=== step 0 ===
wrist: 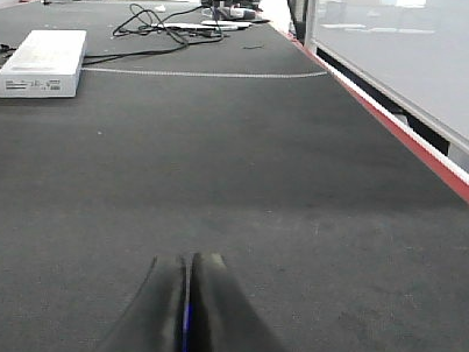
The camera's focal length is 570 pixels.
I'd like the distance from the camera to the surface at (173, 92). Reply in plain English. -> The surface at (173, 92) is at a depth of 1124 millimetres.
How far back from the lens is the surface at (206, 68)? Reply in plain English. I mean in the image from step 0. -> The range from the camera to the surface at (206, 68) is 1387 millimetres.
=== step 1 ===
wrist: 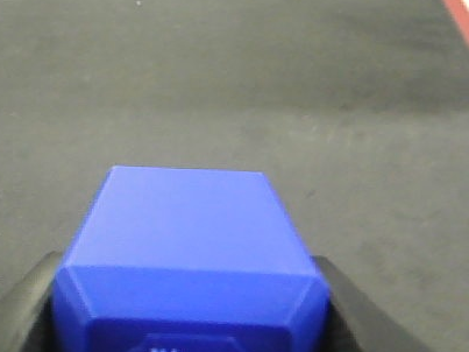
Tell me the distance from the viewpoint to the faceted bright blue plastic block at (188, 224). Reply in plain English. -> From the viewpoint of this photo, the faceted bright blue plastic block at (188, 224) is 116 millimetres away.
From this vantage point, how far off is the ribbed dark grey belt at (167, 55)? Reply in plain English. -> From where the picture was taken, the ribbed dark grey belt at (167, 55) is about 737 millimetres away.
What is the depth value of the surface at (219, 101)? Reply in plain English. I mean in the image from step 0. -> The camera sees the surface at (219, 101) at a depth of 1069 millimetres.
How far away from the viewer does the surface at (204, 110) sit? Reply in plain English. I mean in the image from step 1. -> The distance from the camera to the surface at (204, 110) is 656 millimetres.
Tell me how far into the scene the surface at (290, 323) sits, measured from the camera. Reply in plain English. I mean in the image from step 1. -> The distance from the camera to the surface at (290, 323) comes out to 92 millimetres.
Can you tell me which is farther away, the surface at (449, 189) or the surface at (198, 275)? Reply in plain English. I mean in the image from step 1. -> Between the surface at (449, 189) and the surface at (198, 275), the greater distance from the camera belongs to the surface at (449, 189).
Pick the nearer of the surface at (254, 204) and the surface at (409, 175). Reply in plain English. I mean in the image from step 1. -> For the surface at (254, 204) versus the surface at (409, 175), closer to the camera is the surface at (254, 204).
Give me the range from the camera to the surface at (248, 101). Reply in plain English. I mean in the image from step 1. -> In camera coordinates, the surface at (248, 101) has a depth of 671 millimetres.
